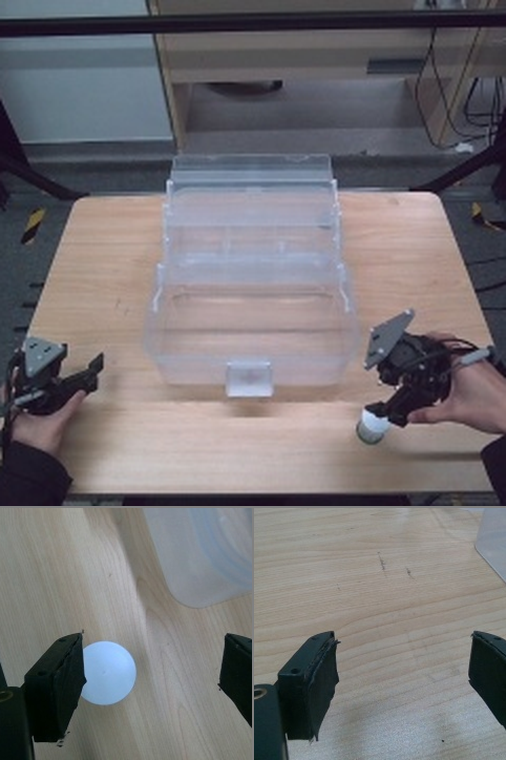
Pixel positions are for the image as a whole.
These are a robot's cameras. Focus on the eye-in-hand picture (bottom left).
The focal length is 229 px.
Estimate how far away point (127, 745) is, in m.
0.196
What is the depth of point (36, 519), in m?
0.201
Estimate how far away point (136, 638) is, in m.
0.202
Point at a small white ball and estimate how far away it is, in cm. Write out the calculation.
Location: (107, 672)
Edge pixels: (107, 705), (110, 641)
Span in pixels = √((110 − 107)² + (705 − 641)²) = 64 px
Actual span ≈ 4.0 cm
Distance from the camera = focal length × actual span / span in pixels = 229 × 4.0 / 64 = 14.3 cm
